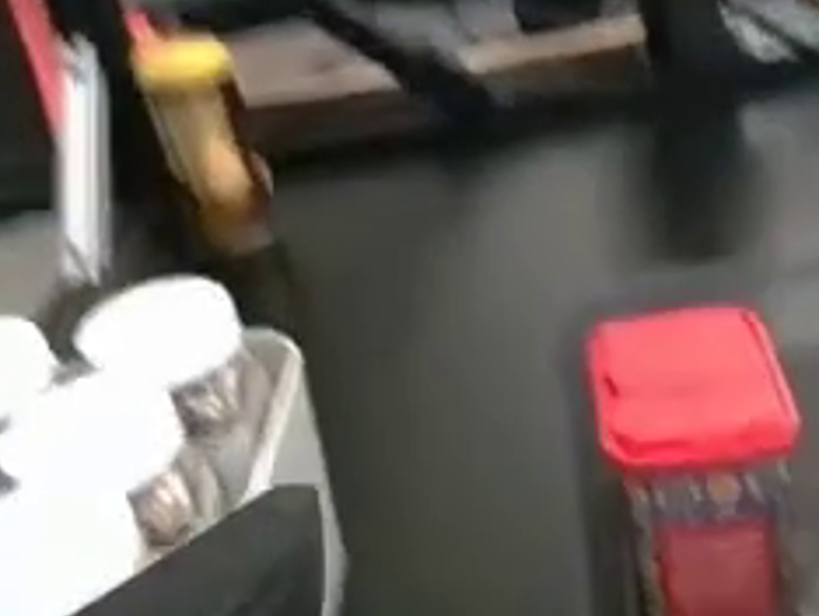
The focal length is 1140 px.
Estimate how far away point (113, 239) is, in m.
0.724
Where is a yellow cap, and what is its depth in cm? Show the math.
Location: (183, 61)
Edges: (134, 68), (228, 59)
Size in pixels = √((228 - 134)² + (68 - 59)²) = 94 px
Real size ≈ 5.3 cm
Depth = focal length × real size / size in pixels = 1140 × 5.3 / 94 = 64.3 cm
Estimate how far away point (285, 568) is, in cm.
9.1
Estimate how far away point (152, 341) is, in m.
0.335
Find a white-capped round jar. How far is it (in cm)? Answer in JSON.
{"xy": [162, 334], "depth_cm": 33.8}
